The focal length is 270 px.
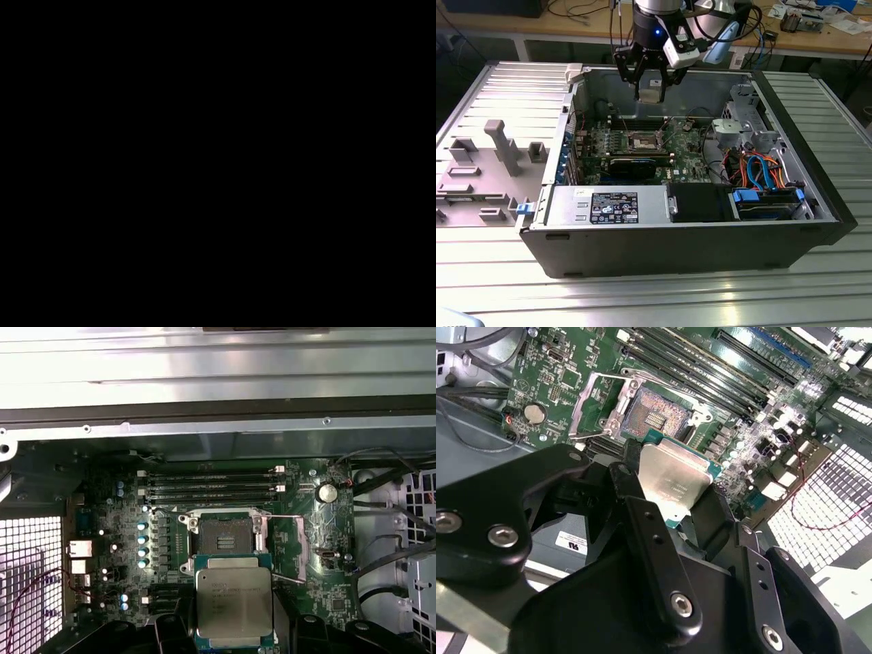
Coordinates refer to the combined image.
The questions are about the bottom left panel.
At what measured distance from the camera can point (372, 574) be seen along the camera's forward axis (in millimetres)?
308

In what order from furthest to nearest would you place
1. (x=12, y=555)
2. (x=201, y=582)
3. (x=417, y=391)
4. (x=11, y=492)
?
(x=417, y=391), (x=12, y=555), (x=11, y=492), (x=201, y=582)

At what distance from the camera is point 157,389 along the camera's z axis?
12.99 inches

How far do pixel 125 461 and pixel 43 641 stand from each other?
18.3 centimetres

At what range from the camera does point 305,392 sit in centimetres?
32.5

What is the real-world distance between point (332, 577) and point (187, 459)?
0.207 meters

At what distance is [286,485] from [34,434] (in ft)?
0.771

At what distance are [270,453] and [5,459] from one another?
215mm

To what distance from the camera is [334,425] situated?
0.502 feet

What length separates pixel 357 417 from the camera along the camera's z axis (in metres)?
0.153

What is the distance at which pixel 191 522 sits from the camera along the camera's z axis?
0.296 meters

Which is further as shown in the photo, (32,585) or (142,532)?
(142,532)

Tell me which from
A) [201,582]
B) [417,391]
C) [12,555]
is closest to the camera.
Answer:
[201,582]

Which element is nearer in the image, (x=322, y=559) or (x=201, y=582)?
(x=201, y=582)

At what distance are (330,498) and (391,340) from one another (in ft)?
0.694

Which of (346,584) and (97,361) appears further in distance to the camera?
(97,361)

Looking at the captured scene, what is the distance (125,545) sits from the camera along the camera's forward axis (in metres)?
0.301

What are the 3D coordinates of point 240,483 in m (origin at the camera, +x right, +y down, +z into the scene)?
(0.024, -0.011, 0.300)

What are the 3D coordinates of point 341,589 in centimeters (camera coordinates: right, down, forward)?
(13.6, 10.5, 29.5)

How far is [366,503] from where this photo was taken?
0.311m

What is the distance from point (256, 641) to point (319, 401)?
14.0 cm

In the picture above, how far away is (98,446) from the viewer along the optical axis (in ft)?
0.753

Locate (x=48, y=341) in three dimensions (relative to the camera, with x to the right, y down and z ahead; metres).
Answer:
(-0.211, -0.189, 0.331)
